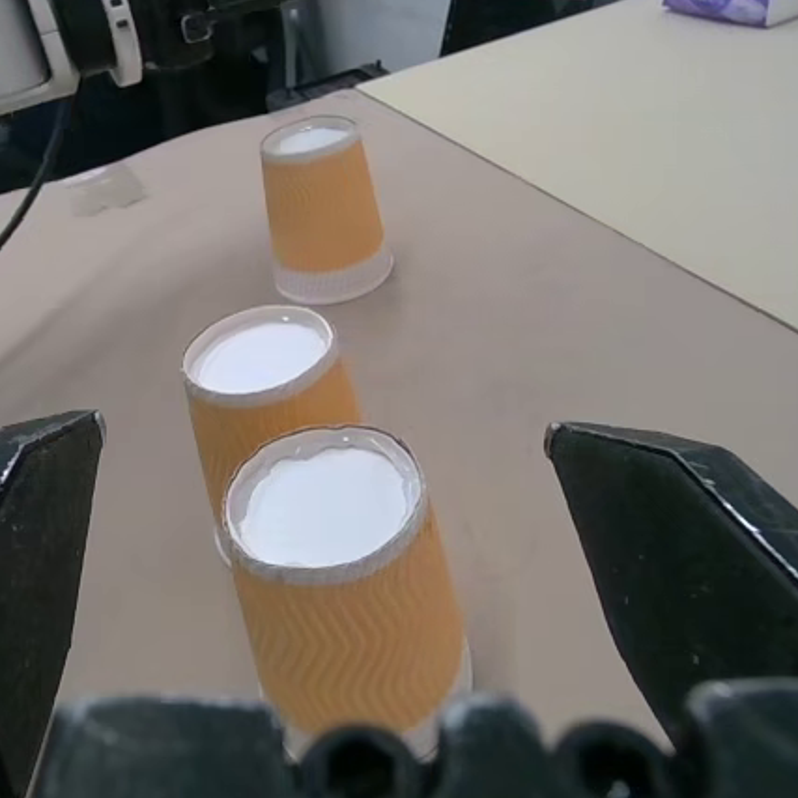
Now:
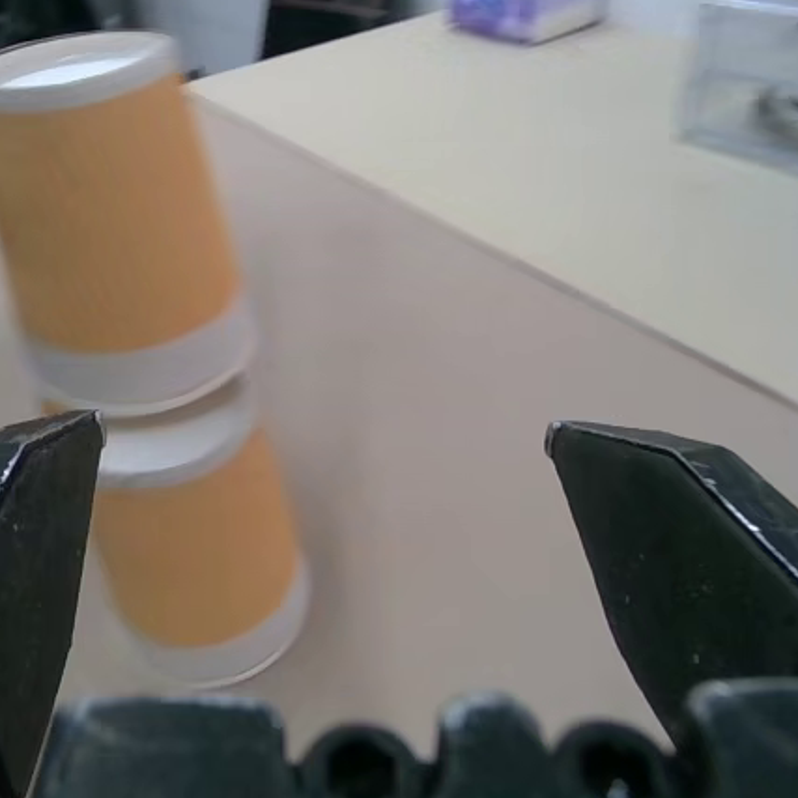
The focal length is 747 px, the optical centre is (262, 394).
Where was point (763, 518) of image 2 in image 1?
on the gripper
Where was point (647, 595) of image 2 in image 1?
on the gripper
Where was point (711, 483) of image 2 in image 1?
on the gripper
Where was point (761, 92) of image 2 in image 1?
out of view
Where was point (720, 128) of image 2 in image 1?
out of view
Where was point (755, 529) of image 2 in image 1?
on the gripper
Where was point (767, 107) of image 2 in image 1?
out of view
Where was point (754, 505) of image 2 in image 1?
on the gripper
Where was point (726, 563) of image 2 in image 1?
on the gripper
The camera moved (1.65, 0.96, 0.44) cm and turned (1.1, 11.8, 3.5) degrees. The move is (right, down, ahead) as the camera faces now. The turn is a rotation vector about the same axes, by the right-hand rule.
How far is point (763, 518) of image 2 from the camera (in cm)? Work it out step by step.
Same point in image 1: it moves with the camera, so can't triangulate
Depth ≈ 6.7 cm
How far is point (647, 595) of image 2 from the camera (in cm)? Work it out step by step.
Same point in image 1: it moves with the camera, so can't triangulate
Depth ≈ 8.0 cm
